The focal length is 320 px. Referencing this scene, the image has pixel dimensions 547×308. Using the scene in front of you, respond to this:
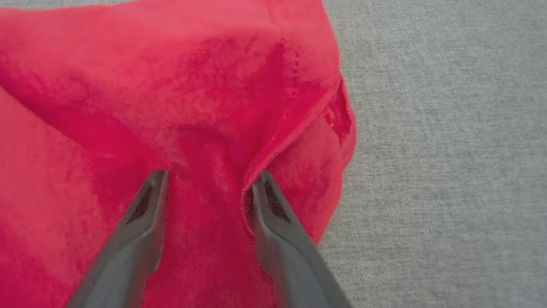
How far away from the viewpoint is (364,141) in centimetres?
14.1

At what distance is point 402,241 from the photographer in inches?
4.91

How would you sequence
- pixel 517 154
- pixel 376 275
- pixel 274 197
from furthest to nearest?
pixel 517 154
pixel 376 275
pixel 274 197

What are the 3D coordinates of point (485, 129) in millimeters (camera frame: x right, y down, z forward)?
(88, -10, 148)

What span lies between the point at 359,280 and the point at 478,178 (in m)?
0.06

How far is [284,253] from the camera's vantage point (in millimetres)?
77

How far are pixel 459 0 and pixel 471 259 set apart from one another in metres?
0.14

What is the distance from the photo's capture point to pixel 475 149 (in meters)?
0.14

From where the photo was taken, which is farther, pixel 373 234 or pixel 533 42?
pixel 533 42

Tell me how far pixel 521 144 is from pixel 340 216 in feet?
0.27

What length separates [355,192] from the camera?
0.431 feet

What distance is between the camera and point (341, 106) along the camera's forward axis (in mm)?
138

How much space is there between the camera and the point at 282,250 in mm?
78

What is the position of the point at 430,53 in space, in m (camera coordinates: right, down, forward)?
(0.073, -0.047, 0.165)

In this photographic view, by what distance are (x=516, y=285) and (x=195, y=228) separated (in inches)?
4.54

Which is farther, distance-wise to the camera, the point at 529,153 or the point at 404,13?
the point at 404,13

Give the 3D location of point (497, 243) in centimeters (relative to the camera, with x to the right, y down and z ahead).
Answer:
(8.1, 3.3, 12.7)

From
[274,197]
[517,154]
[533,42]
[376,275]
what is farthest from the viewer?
[533,42]

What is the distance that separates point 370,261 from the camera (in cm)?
12.1

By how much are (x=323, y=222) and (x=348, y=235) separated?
1.1 centimetres

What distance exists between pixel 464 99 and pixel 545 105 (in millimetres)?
35

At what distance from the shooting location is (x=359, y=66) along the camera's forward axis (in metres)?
0.16

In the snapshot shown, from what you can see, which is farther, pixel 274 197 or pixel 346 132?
pixel 346 132
